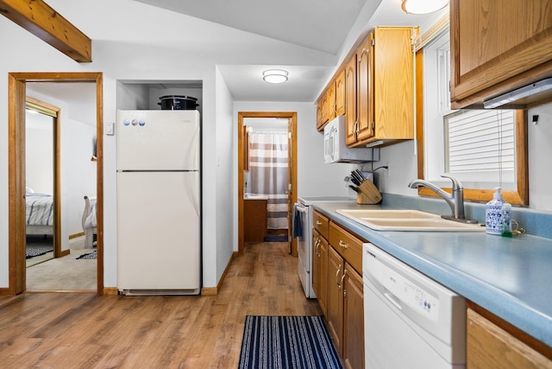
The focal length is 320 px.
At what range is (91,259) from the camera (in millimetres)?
4301

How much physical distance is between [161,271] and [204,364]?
4.17ft

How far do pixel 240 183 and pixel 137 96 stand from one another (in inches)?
67.7

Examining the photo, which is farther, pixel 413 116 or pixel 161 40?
pixel 161 40

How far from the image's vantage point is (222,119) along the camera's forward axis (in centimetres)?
346

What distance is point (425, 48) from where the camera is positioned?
209 cm

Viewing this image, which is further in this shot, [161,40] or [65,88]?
[65,88]

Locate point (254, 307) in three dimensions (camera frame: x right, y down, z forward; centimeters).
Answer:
(-18, 102, 269)

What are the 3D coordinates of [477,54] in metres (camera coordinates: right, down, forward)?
(0.67, -0.43, 1.07)

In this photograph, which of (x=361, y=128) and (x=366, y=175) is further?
(x=366, y=175)

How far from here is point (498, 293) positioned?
0.59 m

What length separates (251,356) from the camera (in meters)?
1.94

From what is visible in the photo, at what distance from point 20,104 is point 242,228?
2815 millimetres

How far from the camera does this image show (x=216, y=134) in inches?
121

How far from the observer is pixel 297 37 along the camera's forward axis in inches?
116

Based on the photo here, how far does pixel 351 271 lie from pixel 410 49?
5.12 ft

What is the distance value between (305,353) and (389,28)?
216cm

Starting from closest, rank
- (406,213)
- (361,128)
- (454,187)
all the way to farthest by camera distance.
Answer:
(454,187) → (406,213) → (361,128)

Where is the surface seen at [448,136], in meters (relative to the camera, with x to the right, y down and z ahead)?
(1.09, -0.30, 2.04)

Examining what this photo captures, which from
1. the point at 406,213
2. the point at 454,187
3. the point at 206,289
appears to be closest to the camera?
the point at 454,187

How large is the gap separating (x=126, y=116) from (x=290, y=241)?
2.77 meters

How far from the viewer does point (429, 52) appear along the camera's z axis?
2.09 meters

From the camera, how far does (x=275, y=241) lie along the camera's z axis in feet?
18.4
